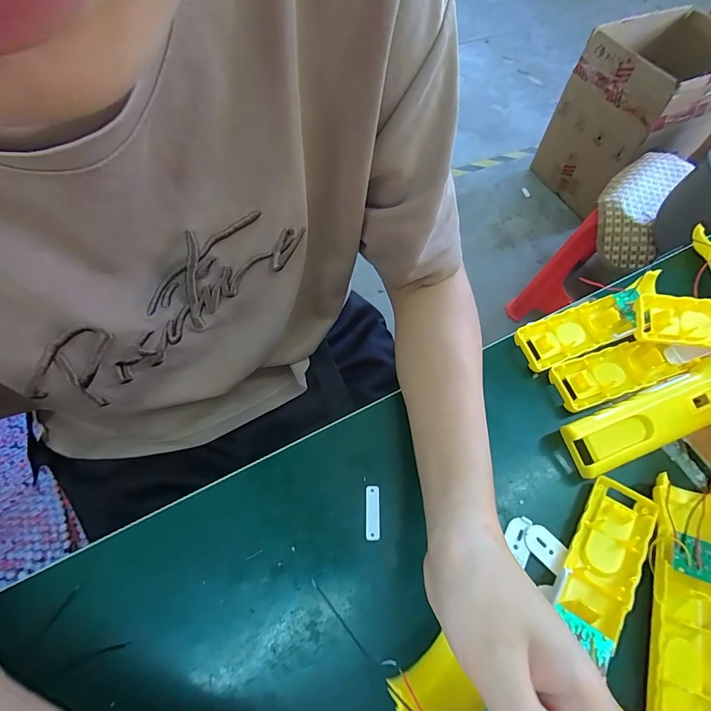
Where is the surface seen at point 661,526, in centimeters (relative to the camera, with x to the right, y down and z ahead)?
(21.7, 12.1, 26.9)

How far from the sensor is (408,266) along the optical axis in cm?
30.5

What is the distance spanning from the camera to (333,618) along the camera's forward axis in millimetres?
266

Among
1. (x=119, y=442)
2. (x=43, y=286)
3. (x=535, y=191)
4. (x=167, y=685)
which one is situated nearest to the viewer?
(x=43, y=286)

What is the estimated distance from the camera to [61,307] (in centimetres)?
22.2

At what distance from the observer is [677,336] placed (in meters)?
0.33

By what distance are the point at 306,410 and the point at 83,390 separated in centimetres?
19.4

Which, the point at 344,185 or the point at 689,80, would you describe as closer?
the point at 344,185

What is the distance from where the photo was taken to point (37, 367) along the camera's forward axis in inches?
9.75

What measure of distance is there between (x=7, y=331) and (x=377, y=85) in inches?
9.20

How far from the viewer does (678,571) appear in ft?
0.83

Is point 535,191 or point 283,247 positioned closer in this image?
point 283,247

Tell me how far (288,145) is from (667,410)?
0.34m

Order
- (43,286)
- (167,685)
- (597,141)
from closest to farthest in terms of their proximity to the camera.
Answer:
(43,286) → (167,685) → (597,141)

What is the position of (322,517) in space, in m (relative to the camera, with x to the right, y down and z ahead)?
(-0.023, 0.118, 0.294)

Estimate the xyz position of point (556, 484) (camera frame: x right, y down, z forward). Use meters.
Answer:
(0.165, 0.105, 0.316)

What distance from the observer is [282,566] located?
0.28 m

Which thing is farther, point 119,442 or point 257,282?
point 119,442

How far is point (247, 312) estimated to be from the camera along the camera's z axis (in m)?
0.30

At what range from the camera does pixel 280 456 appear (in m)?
0.31

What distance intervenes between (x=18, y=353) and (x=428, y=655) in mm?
278

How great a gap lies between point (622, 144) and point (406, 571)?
4.963ft

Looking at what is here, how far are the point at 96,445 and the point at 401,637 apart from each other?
32.7cm
